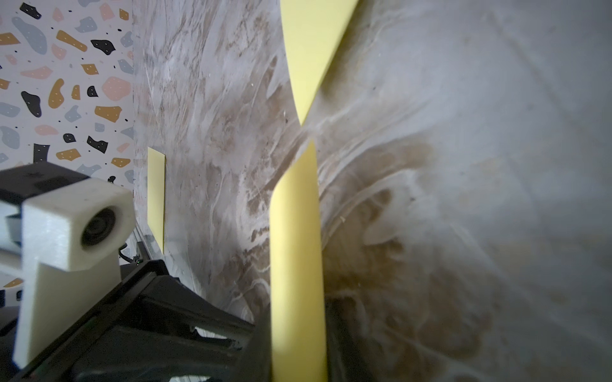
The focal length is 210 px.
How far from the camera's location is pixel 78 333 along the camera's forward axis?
0.365ft

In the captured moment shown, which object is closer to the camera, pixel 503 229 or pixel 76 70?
pixel 503 229

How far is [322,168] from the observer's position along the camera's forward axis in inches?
3.84

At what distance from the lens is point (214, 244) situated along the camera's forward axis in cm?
18.9

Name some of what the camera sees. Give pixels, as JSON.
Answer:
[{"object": "yellow band", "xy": [295, 247]}]

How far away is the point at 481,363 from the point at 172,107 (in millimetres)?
342

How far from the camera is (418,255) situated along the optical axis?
69 mm

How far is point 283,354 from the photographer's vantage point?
0.201 ft

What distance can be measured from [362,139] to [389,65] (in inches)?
0.98

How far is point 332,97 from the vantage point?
92 mm

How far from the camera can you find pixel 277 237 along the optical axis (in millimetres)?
67

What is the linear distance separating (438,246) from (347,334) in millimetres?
40

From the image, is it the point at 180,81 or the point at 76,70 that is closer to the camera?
the point at 180,81

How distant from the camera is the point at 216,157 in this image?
18.1 centimetres

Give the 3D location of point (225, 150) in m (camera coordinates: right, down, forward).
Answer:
(-0.060, -0.029, 0.169)

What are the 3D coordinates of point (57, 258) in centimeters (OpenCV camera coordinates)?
(-10.4, 2.8, 9.1)

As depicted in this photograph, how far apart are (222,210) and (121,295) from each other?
0.263 ft

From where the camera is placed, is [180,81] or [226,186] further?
[180,81]
